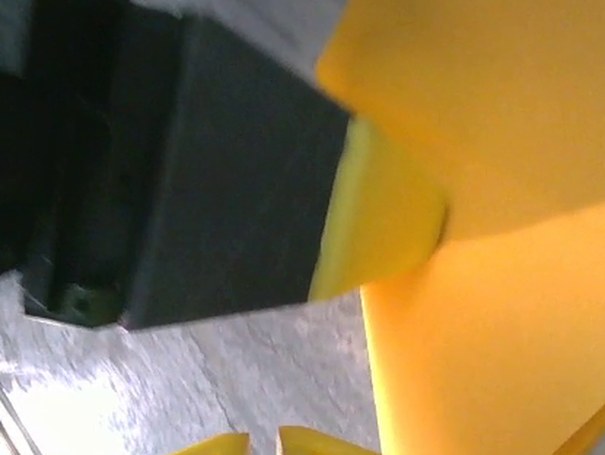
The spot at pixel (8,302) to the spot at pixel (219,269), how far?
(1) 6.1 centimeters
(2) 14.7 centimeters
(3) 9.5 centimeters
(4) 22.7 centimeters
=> (4) 22.7 centimeters
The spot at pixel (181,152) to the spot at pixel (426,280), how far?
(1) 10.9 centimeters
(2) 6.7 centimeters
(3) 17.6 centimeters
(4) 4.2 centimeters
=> (2) 6.7 centimeters
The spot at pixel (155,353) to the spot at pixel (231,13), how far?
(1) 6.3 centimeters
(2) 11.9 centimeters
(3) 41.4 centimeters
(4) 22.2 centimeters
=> (2) 11.9 centimeters
